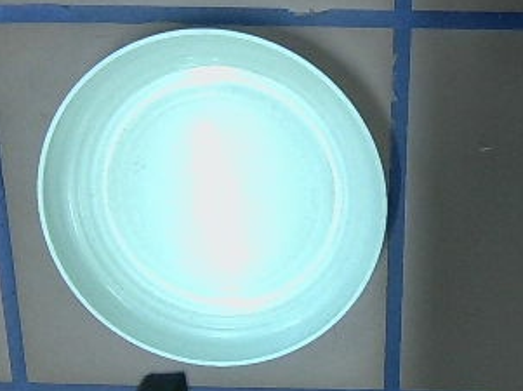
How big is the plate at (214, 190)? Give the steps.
Actual span: about 19.5 cm
Edges: (39, 197), (384, 197)
Span in pixels = 384 - 39 = 345 px
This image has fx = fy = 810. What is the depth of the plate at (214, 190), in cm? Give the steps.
Distance = focal length * actual span / span in pixels = 810 * 19.5 / 345 = 45.8 cm
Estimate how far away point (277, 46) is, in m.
0.433
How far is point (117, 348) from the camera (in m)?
0.511
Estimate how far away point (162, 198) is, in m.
0.475
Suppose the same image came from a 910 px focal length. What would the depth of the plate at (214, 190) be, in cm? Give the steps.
Distance = focal length * actual span / span in pixels = 910 * 19.5 / 345 = 51.4 cm
